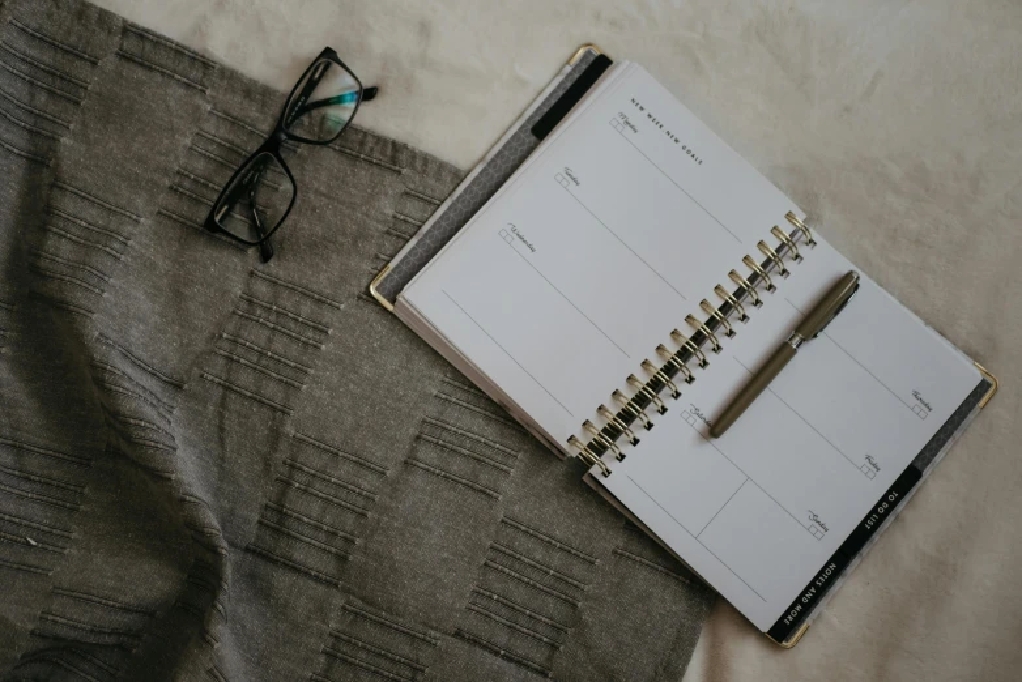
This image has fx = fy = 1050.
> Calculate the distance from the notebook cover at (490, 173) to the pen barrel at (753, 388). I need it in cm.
21.9 centimeters.
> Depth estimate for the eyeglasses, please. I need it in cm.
68.2 centimeters.
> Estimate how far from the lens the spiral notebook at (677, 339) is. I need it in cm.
66.6 centimeters.
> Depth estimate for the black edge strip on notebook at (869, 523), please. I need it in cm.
67.2 centimeters.
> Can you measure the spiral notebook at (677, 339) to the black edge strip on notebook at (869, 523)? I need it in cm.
17.2 centimeters.
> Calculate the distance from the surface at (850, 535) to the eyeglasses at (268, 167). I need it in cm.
44.4 centimeters.
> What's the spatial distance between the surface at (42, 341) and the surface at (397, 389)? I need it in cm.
23.3 centimeters.
